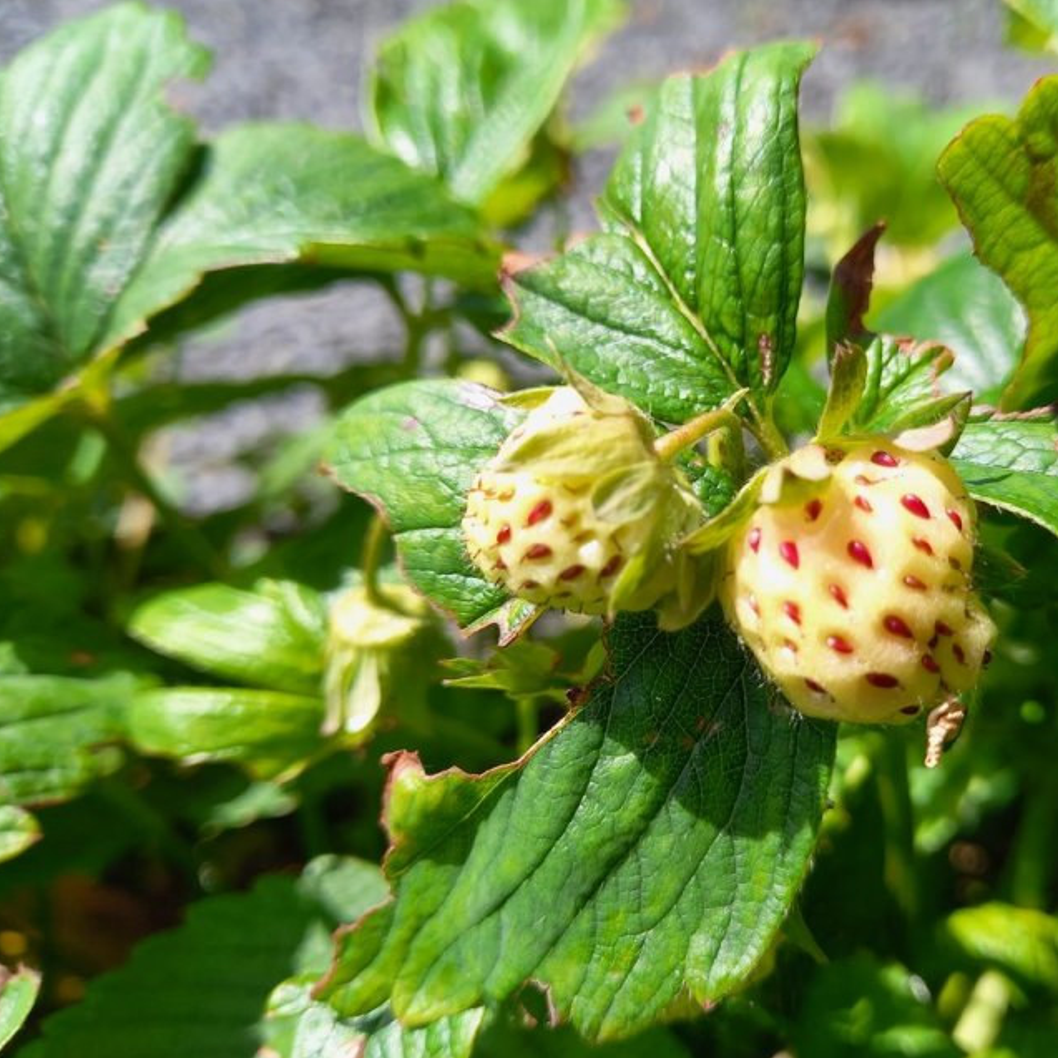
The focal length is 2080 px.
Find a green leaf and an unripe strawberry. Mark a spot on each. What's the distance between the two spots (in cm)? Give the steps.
Green leaf: at (600, 849), depth ≈ 19.4 cm
Unripe strawberry: at (859, 583), depth ≈ 17.7 cm
Gap across the image ≈ 3.4 cm
Depth gap = 19.4 − 17.7 = 1.7 cm
Distance = √(gap across the image² + depth gap²) = √(3.4² + 1.7²) = 3.8 cm
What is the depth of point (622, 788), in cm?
19.6
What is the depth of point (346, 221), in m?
0.250
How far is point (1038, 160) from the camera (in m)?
0.200
